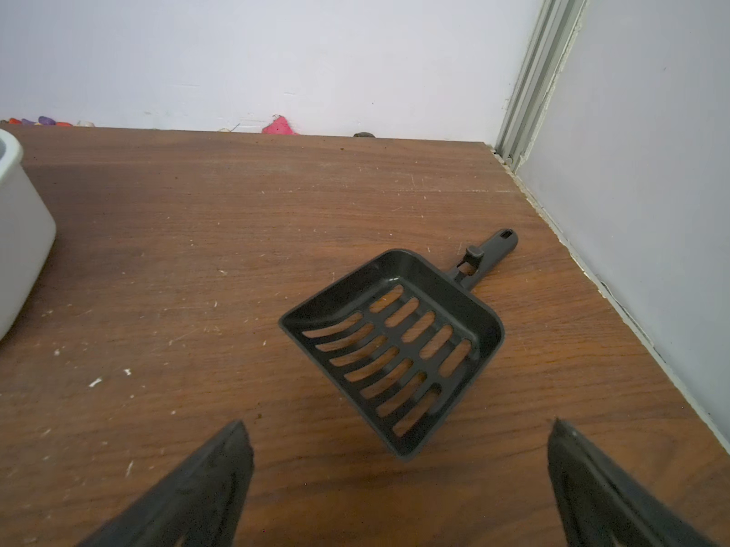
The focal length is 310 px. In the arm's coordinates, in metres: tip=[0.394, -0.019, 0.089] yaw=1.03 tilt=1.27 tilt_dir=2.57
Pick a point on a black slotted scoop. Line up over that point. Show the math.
Black slotted scoop: at (398, 333)
Going straight down, the gripper lands at: (377, 502)
Offset right in the picture ≈ 0.009 m
Offset up in the picture ≈ 0.090 m
Picture right, in the arm's axes = (cos(yaw), sin(yaw)) = (cos(1.03), sin(1.03)) = (0.515, 0.857)
Picture up, in the arm's axes = (-sin(yaw), cos(yaw)) = (-0.857, 0.515)
Move = offset right × picture right + offset up × picture up = 0.009 × (0.515, 0.857) + 0.090 × (-0.857, 0.515) = (-0.072, 0.054) m
Goal = tip + move = (0.394, -0.019) + (-0.072, 0.054) = (0.322, 0.035) m
Distance to move = √((-0.072)² + 0.054²) = 0.090 m
Lined up already (within 0.02 m)? 0.090 ≥ 0.02, so no
